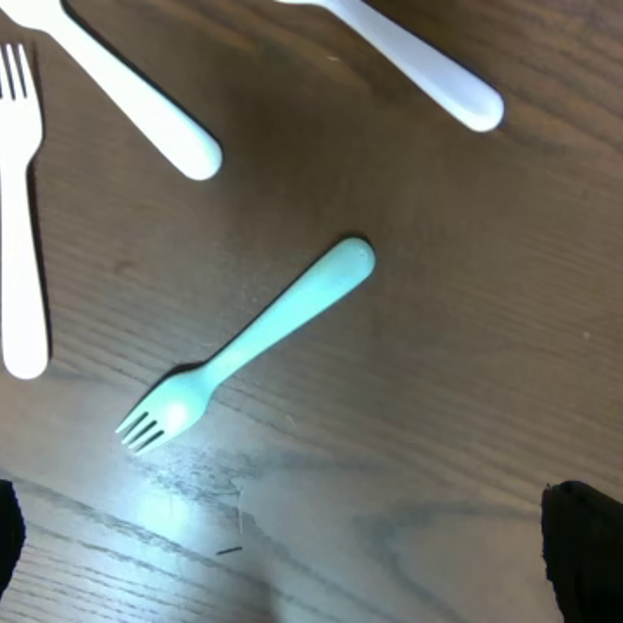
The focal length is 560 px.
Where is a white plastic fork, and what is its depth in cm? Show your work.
Position in the image: (168, 412)
Edge pixels: (126, 444), (370, 248)
Size in pixels = sqrt((370 - 126)**2 + (444 - 248)**2) = 313 px
True size ~ 16.0 cm
Depth = focal length * true size / size in pixels = 560 * 16.0 / 313 = 28.6 cm
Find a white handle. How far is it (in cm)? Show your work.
Position in the image: (341, 269)
Edge pixels: (209, 379), (369, 246)
Size in pixels = sqrt((369 - 209)**2 + (379 - 246)**2) = 208 px
True size ~ 10.5 cm
Depth = focal length * true size / size in pixels = 560 * 10.5 / 208 = 28.3 cm
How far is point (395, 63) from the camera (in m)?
0.281
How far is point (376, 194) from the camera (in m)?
0.286
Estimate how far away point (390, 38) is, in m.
0.279
